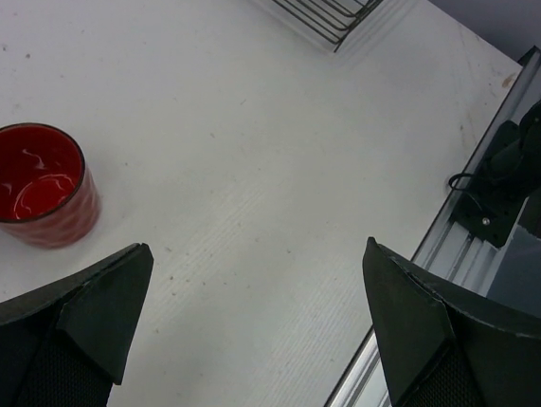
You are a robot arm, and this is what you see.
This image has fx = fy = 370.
Question: Going by depth from the camera, is the surface at <397, 323> the nearer one relative to the surface at <342, 174>? Return a boolean.
Answer: True

Question: Going by depth from the camera, is the surface at <502, 101> the nearer one relative to the surface at <44, 249>? Return a boolean.
Answer: False

Question: Going by depth from the camera, is the surface at <314, 341> the nearer one relative to the surface at <424, 397>? Return a boolean.
Answer: False

Question: Let me know the depth of the surface at <296, 334>. Answer in a sentence.
Answer: The camera is 366mm from the surface at <296, 334>.

